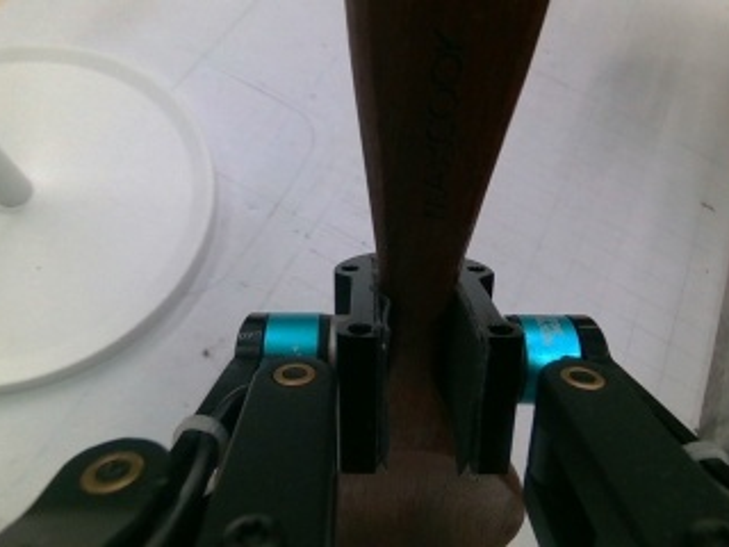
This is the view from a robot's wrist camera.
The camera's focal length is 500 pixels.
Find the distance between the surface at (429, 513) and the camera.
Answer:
approx. 3.6 inches
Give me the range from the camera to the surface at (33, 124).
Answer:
approx. 11.0 inches
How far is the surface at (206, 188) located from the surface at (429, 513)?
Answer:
approx. 9.2 inches
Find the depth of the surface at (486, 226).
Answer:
approx. 12.2 inches
